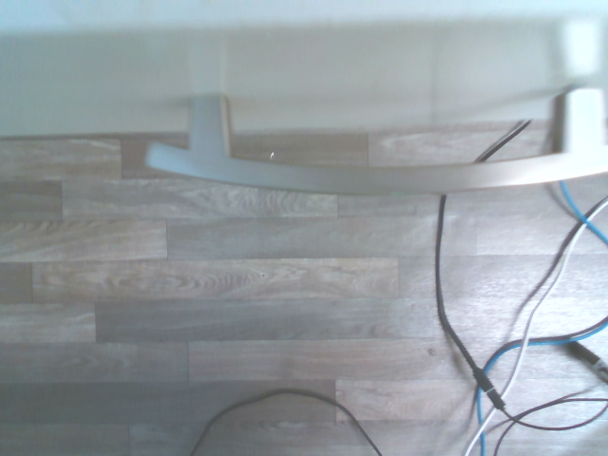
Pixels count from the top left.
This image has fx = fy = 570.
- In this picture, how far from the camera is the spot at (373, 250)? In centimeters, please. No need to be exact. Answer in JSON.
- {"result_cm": 91}
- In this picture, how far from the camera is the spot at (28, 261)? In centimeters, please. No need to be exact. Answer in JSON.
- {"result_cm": 93}
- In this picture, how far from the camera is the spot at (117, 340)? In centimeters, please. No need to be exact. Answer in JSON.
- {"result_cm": 93}
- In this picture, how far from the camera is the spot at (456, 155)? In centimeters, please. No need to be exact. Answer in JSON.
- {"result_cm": 91}
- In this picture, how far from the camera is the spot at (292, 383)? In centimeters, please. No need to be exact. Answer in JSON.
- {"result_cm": 93}
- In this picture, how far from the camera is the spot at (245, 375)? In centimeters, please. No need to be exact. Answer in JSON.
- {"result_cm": 93}
